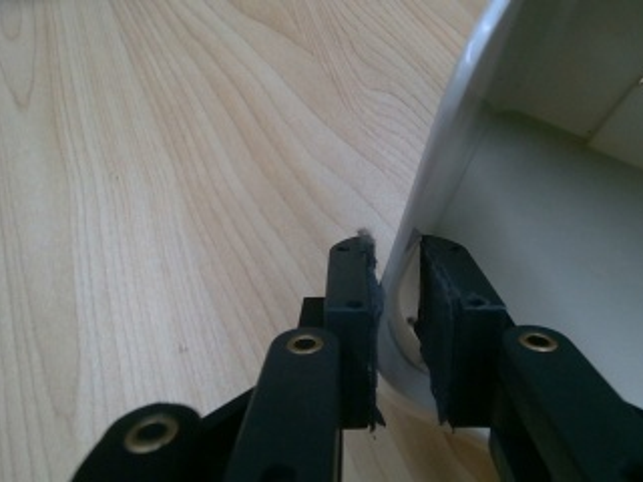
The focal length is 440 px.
the spot at (453, 288) compared to the spot at (173, 111), nearer - The spot at (453, 288).
closest to lens, the spot at (465, 284) or the spot at (5, 113) - The spot at (465, 284).
the spot at (163, 101) distance to camera - 21.4 centimetres.
depth at the spot at (125, 207) - 18.5 centimetres.
the spot at (322, 290) depth value - 16.8 centimetres.
